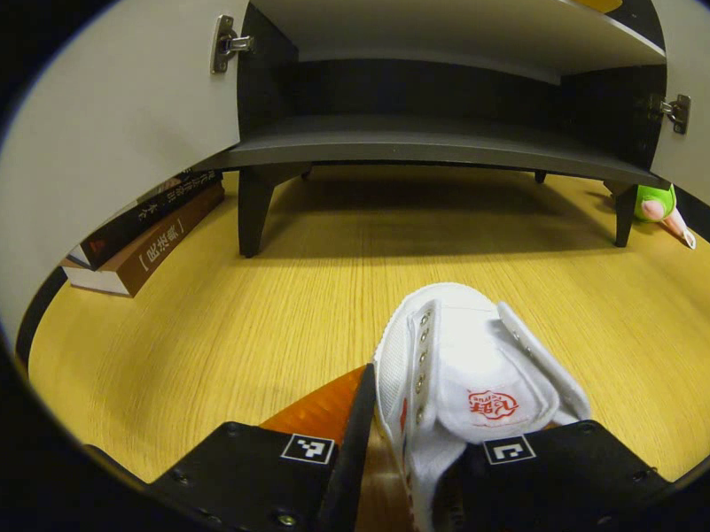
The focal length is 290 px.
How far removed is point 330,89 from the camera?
0.36 meters

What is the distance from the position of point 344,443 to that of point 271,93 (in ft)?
1.14

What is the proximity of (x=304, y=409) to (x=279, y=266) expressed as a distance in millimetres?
173

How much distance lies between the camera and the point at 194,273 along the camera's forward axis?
254 millimetres

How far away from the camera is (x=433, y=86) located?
0.34m

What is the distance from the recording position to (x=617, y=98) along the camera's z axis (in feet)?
0.60

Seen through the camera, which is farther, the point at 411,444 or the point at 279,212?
the point at 279,212

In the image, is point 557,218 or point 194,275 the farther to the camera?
point 557,218

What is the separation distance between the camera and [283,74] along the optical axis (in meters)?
0.27

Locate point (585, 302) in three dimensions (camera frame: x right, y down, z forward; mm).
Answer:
(194, 40, 182)

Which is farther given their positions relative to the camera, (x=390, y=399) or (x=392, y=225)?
(x=392, y=225)

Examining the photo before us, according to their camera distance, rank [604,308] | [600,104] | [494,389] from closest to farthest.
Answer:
[494,389]
[604,308]
[600,104]

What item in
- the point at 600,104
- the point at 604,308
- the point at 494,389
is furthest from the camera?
the point at 600,104

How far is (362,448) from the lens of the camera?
0.261 feet

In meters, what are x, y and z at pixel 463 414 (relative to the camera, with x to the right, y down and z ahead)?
(0.041, 0.073, 0.098)

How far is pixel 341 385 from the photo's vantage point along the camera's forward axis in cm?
12.7

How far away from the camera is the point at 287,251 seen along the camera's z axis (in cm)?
27.5

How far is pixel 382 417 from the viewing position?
0.379 ft

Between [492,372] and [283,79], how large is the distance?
15.78 inches

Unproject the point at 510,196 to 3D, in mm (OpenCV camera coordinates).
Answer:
(227, -118, 362)

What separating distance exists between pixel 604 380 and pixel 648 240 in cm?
31.8

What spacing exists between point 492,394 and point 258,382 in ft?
0.45

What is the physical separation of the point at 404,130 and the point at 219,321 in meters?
0.25
